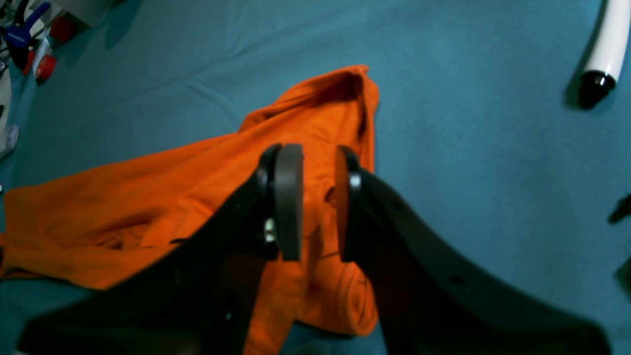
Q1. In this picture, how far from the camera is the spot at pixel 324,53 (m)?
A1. 0.217 m

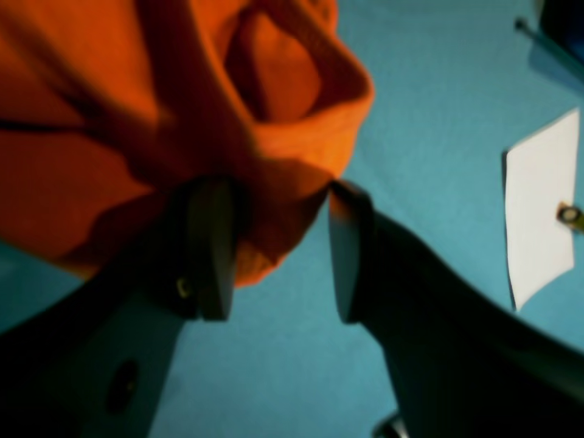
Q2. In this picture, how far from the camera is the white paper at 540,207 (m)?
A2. 0.252 m

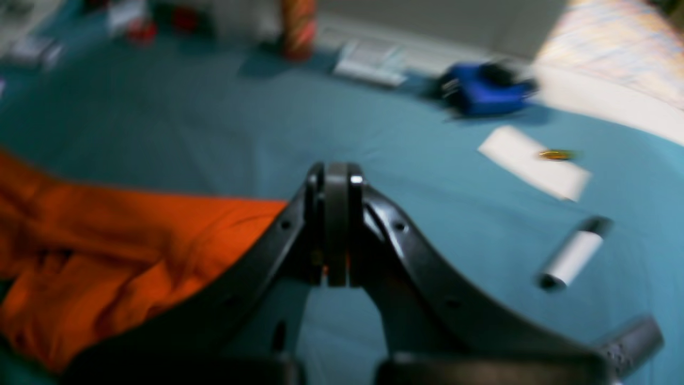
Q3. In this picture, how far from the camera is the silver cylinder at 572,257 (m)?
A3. 0.369 m

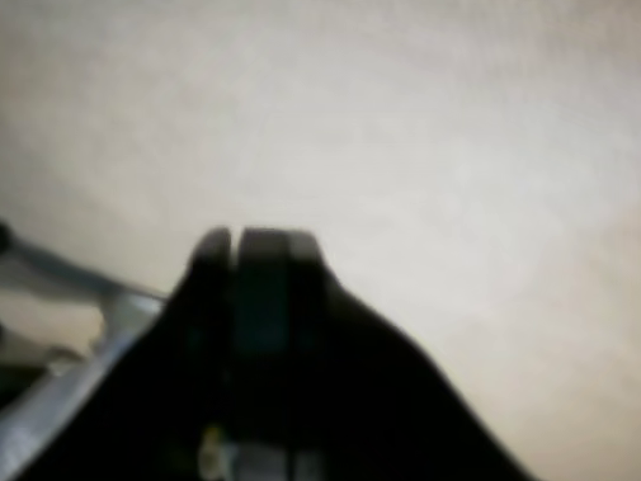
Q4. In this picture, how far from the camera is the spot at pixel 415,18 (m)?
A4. 0.805 m

